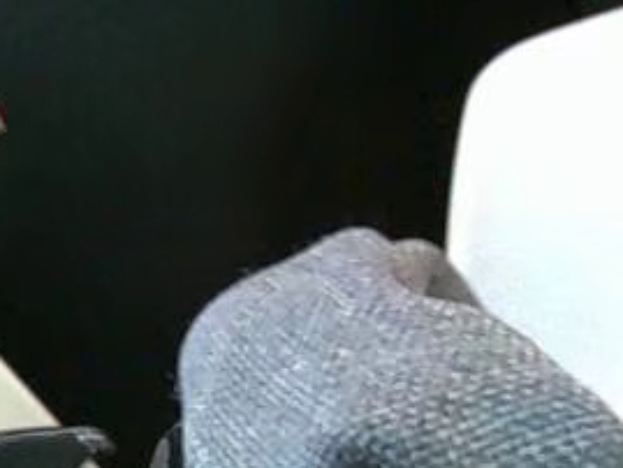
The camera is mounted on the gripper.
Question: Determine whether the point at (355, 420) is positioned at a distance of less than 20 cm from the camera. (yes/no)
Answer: yes

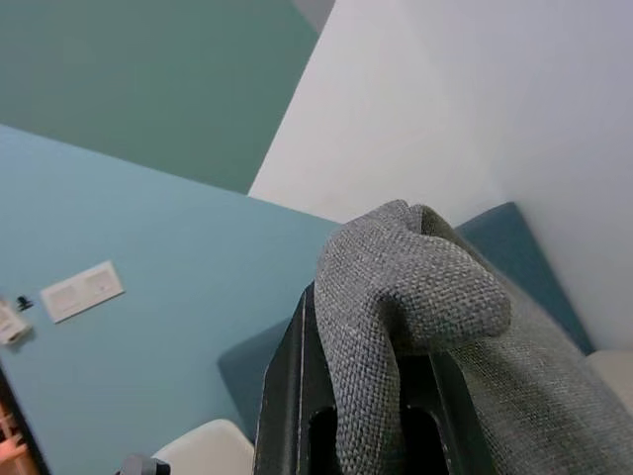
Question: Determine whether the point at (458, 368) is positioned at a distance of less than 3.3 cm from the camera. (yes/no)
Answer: no

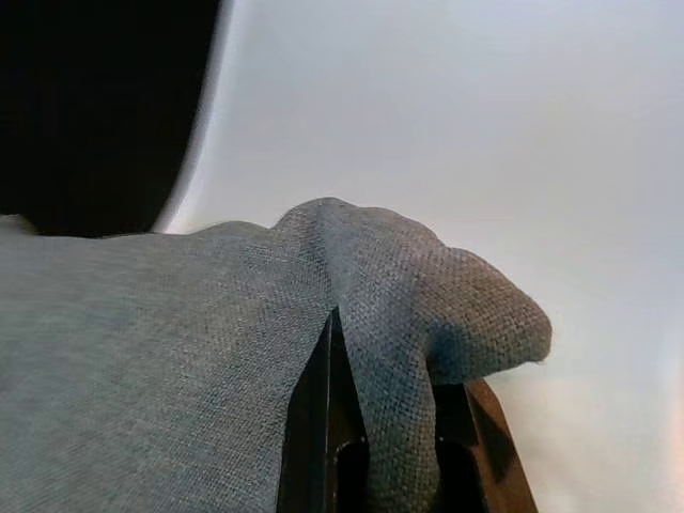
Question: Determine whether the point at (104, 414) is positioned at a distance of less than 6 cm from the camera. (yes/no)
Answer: no

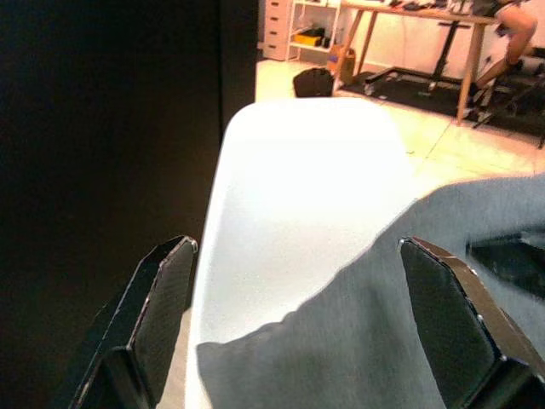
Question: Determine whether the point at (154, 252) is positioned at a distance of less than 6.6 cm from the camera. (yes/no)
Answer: no

